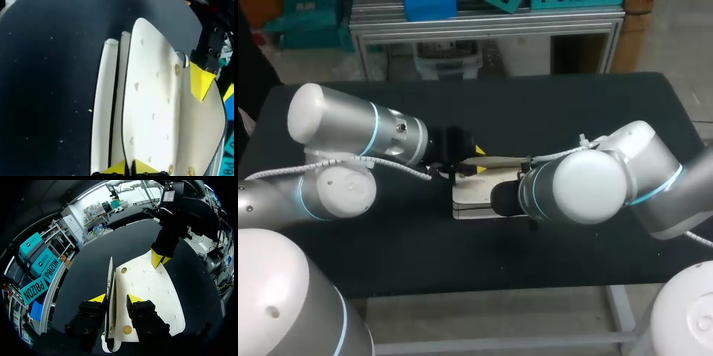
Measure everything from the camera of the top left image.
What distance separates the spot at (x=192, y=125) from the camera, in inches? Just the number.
5.7

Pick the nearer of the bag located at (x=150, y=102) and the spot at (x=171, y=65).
bag located at (x=150, y=102)

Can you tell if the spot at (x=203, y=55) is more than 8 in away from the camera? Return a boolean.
False

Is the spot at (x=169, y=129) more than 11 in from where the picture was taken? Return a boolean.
False

